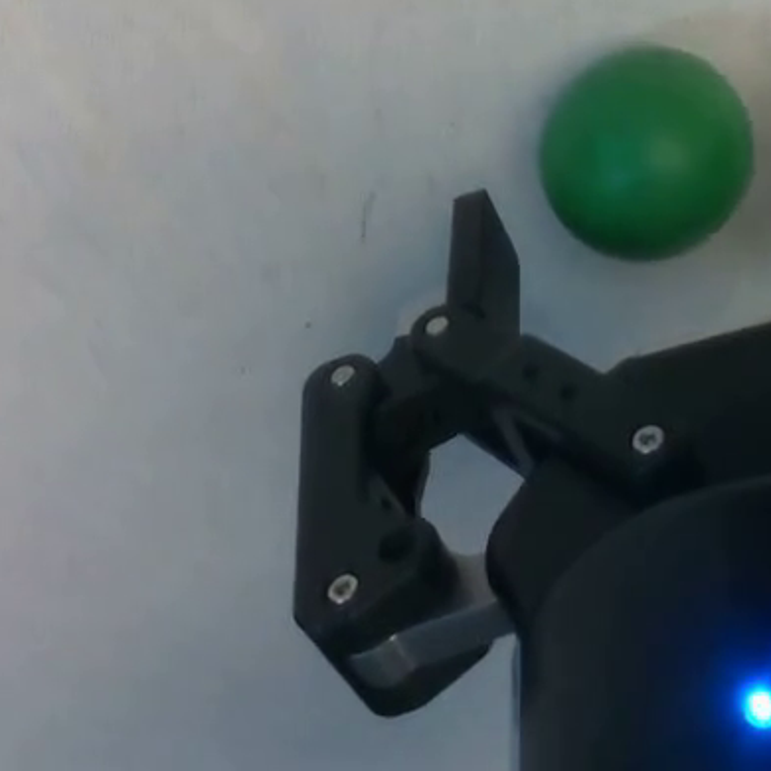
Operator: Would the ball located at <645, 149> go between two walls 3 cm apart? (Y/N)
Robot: N
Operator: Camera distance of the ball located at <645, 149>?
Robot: 22.8 cm
